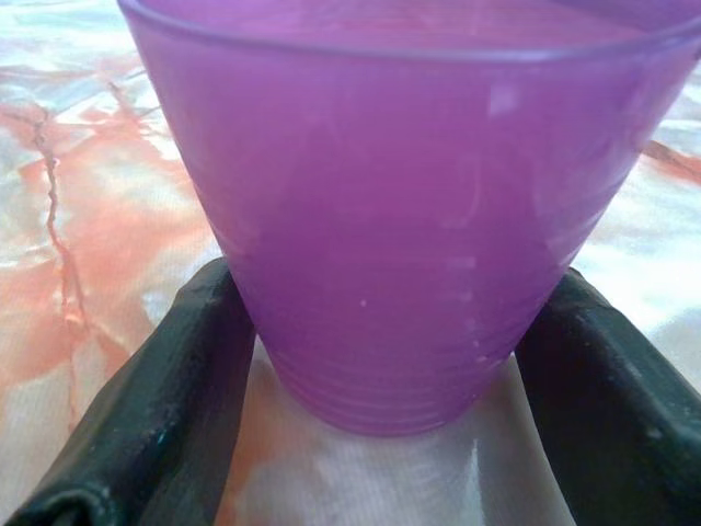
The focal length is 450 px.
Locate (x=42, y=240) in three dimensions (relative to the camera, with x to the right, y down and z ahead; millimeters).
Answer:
(-102, -6, 145)

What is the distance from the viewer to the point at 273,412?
0.094 metres

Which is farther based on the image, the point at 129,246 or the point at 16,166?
the point at 16,166

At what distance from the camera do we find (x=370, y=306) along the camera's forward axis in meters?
0.057

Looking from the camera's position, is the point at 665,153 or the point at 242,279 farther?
the point at 665,153

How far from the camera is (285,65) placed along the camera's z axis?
0.150 feet

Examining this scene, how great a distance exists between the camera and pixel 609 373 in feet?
0.197

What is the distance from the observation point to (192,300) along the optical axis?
0.073m

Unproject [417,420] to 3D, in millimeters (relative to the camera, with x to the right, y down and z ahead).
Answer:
(13, 32, 89)

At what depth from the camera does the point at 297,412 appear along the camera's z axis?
0.094m

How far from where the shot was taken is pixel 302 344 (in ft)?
0.239

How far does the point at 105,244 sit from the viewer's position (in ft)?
0.468

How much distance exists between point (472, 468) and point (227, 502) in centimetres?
4.7

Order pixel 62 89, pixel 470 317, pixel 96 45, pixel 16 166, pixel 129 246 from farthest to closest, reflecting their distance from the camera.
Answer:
pixel 96 45 → pixel 62 89 → pixel 16 166 → pixel 129 246 → pixel 470 317

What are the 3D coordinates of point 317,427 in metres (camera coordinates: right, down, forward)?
(-0.007, 0.035, 0.091)

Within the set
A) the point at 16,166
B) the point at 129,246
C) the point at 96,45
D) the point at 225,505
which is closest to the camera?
the point at 225,505

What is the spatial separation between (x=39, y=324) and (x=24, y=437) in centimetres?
3.5

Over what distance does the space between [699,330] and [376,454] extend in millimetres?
89

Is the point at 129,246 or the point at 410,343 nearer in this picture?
the point at 410,343

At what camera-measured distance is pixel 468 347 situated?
0.069 metres

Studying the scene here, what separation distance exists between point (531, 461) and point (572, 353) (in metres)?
0.031

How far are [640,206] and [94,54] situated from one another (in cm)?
34.9

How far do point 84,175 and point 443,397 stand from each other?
166 mm
